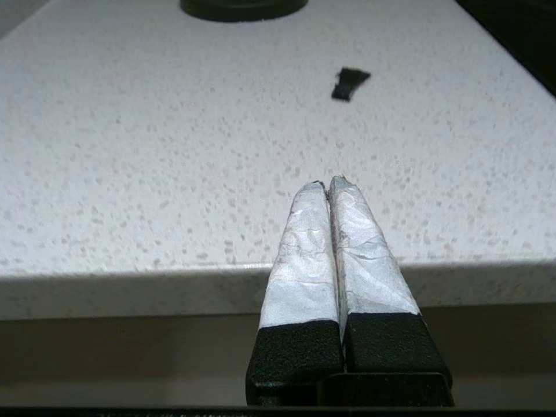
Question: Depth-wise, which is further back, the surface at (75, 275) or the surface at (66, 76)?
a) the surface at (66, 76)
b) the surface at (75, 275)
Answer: a

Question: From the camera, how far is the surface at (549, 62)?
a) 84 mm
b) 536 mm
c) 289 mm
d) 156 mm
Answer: c

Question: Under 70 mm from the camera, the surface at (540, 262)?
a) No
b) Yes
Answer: a

